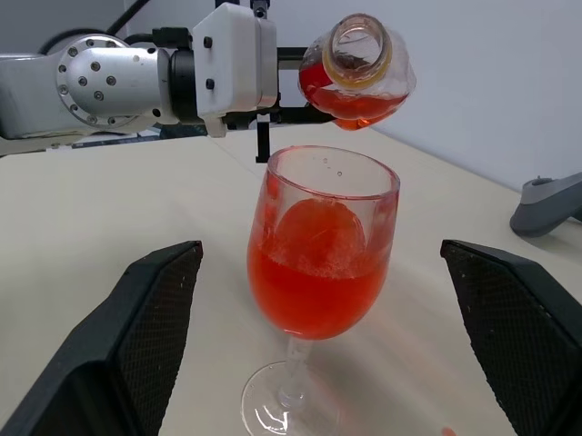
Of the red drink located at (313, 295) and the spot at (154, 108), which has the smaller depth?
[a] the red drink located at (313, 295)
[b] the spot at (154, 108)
[a] the red drink located at (313, 295)
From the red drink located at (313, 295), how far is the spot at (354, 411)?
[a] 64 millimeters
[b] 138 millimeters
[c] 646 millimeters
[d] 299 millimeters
[b] 138 millimeters
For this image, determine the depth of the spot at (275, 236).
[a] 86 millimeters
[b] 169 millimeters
[b] 169 millimeters
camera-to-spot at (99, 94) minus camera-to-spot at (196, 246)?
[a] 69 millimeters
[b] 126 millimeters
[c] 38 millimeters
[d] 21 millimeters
[b] 126 millimeters
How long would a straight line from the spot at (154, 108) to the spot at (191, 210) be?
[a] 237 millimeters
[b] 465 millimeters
[a] 237 millimeters
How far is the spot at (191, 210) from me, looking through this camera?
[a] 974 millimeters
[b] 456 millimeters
[b] 456 millimeters
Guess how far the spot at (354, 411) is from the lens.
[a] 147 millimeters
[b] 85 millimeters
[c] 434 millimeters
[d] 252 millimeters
[d] 252 millimeters
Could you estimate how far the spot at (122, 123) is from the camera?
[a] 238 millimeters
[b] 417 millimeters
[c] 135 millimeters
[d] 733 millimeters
[a] 238 millimeters
